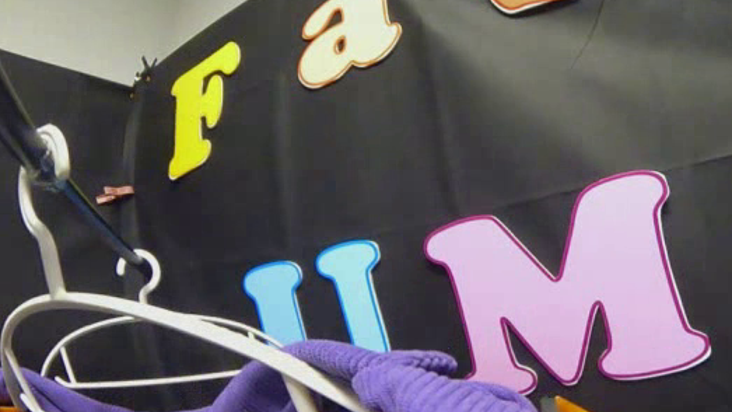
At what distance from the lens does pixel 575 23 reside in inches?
21.72

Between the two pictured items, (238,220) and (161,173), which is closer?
(238,220)

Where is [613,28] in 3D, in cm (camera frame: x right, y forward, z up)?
(33.3, 51.7, 29.2)

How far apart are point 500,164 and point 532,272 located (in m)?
0.171

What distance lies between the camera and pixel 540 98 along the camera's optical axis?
22.09 inches

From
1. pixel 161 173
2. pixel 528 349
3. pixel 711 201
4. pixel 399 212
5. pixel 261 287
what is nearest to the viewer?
pixel 711 201

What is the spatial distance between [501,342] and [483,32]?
1.698 feet

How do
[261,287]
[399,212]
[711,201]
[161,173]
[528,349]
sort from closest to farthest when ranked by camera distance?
[711,201], [528,349], [399,212], [261,287], [161,173]

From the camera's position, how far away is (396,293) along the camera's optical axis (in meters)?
0.646

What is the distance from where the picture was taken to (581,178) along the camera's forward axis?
50.9 cm

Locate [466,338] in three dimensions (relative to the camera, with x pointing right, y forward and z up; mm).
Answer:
(127, 571, -204)

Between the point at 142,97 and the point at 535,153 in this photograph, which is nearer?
the point at 535,153

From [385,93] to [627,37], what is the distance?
0.392 m

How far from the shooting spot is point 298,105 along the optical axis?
2.697ft

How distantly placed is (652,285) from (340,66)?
2.128 feet

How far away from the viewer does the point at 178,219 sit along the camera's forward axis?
38.82 inches

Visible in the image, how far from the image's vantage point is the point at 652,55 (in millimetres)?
478

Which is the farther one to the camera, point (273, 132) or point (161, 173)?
point (161, 173)

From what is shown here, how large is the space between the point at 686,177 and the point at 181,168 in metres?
1.006

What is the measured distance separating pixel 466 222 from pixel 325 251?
0.255m

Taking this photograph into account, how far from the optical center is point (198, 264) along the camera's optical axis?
92.8cm

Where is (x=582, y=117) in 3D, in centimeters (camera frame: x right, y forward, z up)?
(27.7, 52.2, 13.4)

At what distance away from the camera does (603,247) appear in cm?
47.0
